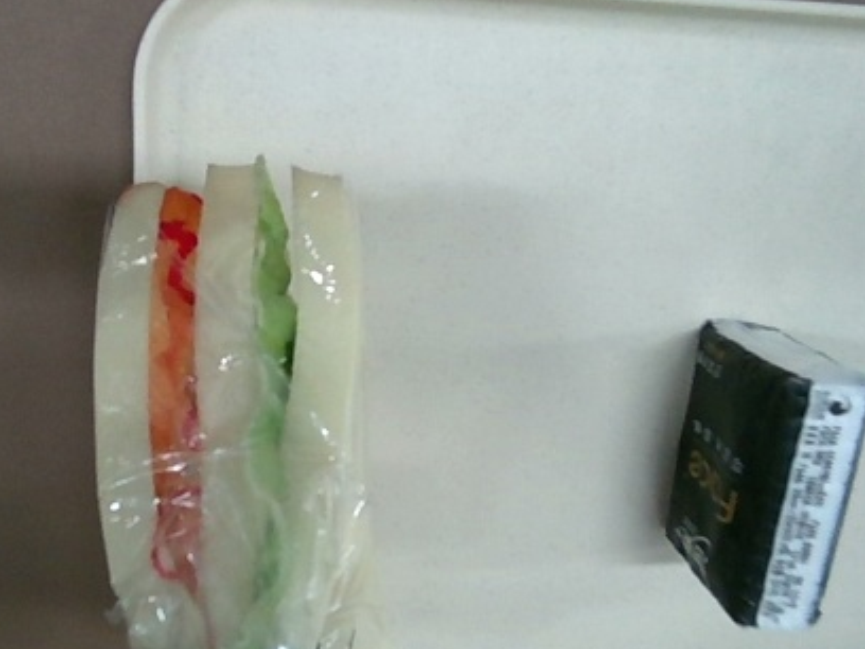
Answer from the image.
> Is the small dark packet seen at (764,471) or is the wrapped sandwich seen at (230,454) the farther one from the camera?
the small dark packet
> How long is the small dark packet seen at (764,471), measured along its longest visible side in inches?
3.2 inches
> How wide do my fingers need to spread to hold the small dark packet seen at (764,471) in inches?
2.1 inches
